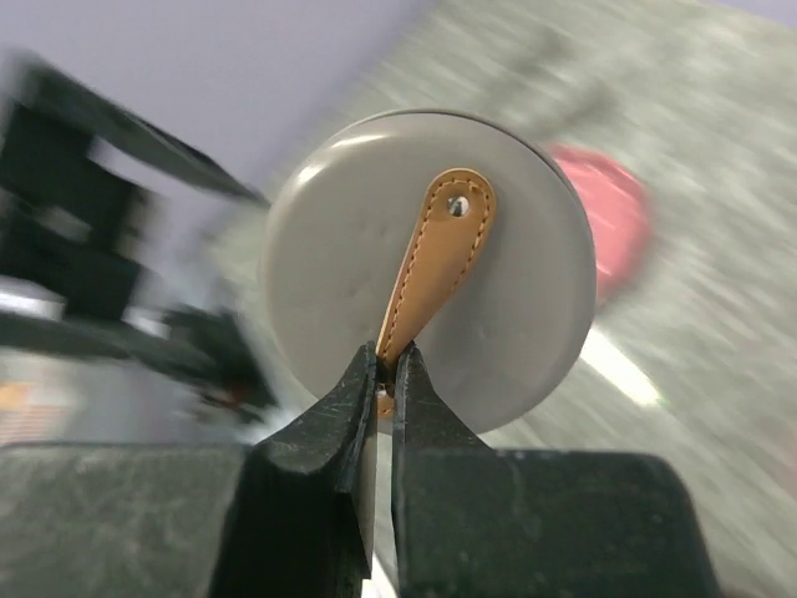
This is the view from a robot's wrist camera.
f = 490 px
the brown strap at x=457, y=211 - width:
18 millimetres
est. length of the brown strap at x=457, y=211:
49 millimetres
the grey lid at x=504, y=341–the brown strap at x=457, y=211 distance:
42 millimetres
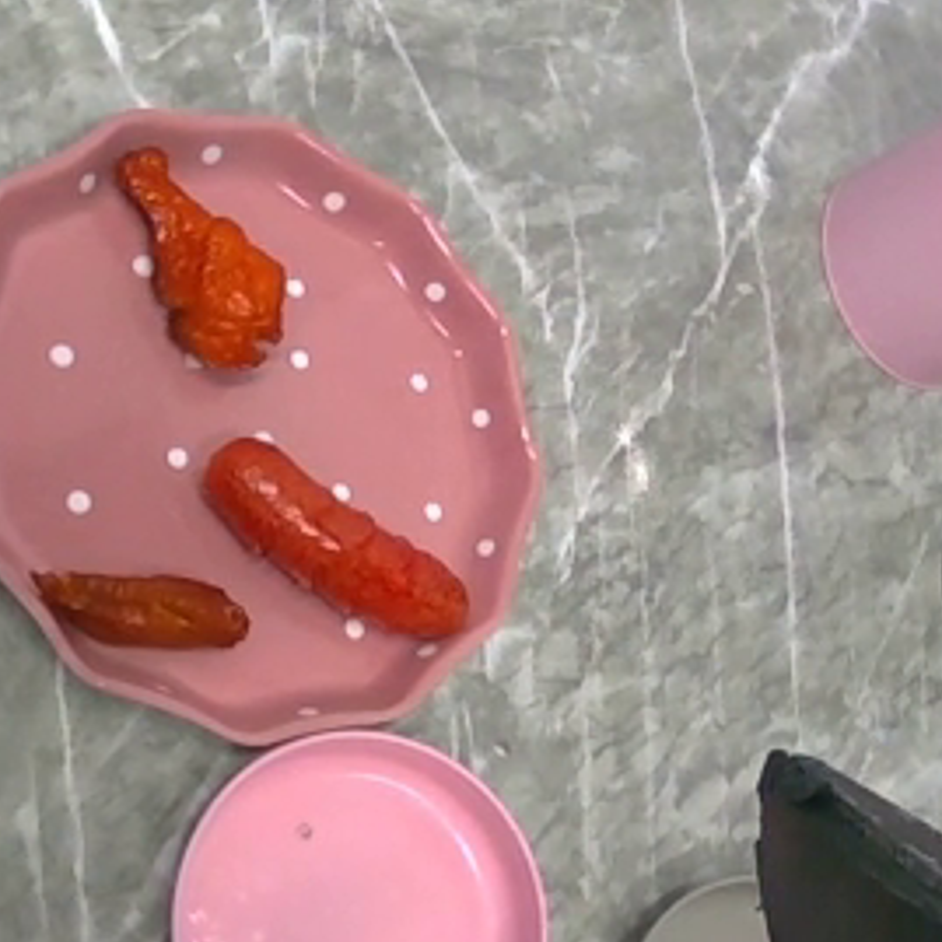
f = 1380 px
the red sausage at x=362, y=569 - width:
27 millimetres
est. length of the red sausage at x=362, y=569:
94 millimetres
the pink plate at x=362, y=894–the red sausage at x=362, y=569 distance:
99 millimetres
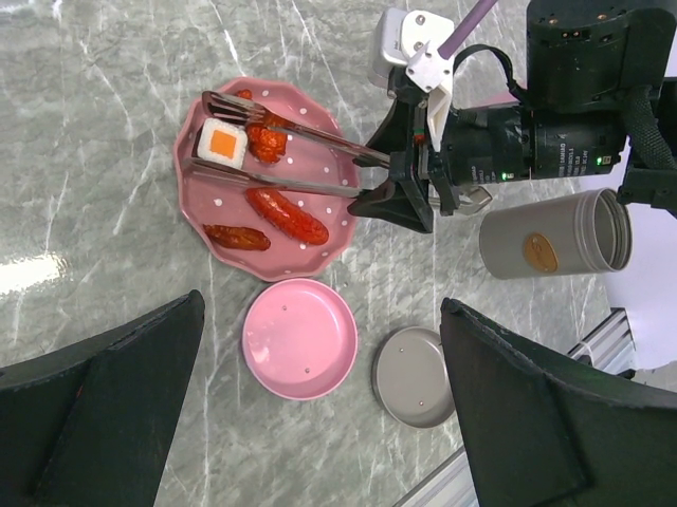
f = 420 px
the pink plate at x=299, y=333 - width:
109 millimetres
